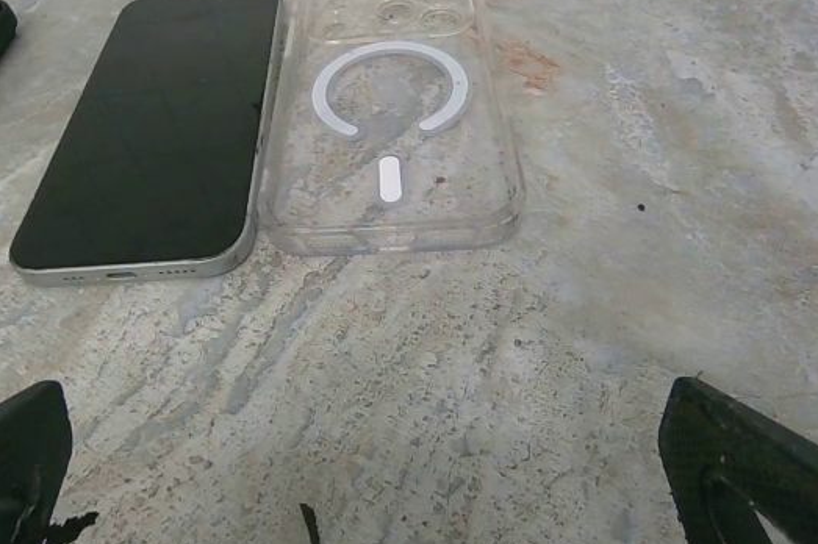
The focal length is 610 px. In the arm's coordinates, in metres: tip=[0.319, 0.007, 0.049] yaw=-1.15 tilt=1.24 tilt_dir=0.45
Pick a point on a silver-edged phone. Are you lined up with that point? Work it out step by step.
Silver-edged phone: at (152, 135)
Where the gripper would land if it went straight down: (384, 506)
Error right in the image ≈ -0.072 m
Error up in the image ≈ 0.112 m
Image right, in the arm's axes = (cos(yaw), sin(yaw)) = (cos(-1.15), sin(-1.15)) = (0.408, -0.913)
Image up, in the arm's axes = (-sin(yaw), cos(yaw)) = (0.913, 0.408)
Move = error right × image right + error up × image up = -0.072 × (0.408, -0.913) + 0.112 × (0.913, 0.408) = (0.073, 0.111) m
Goal = tip + move = (0.319, 0.007) + (0.073, 0.111) = (0.392, 0.118) m
Length of the move = √(0.073² + 0.111²) = 0.133 m
Lined up (within 0.02 m)? 0.133 ≥ 0.02, so no
